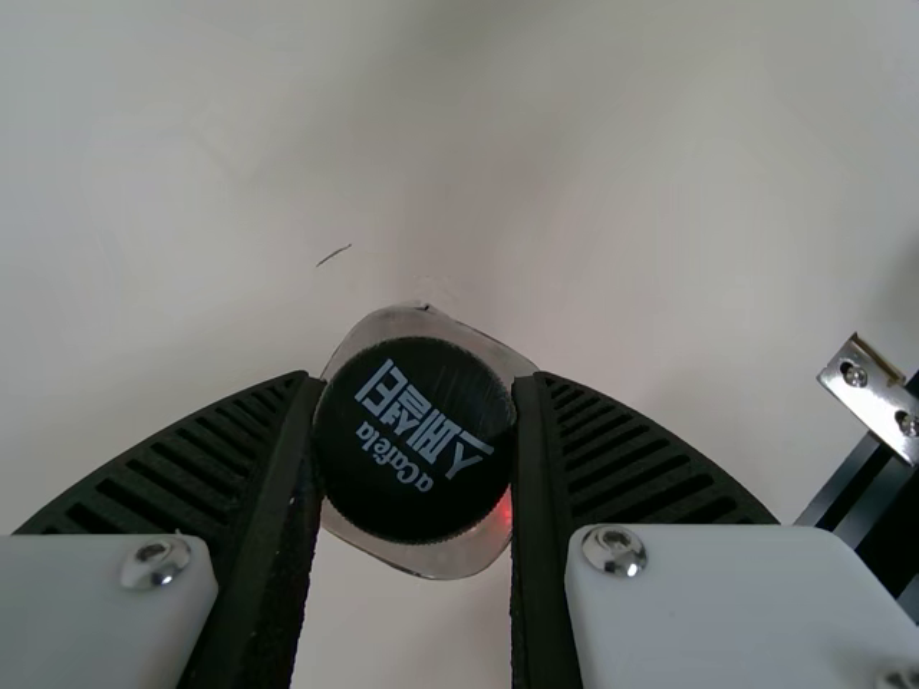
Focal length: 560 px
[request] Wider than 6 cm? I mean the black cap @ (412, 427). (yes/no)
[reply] no
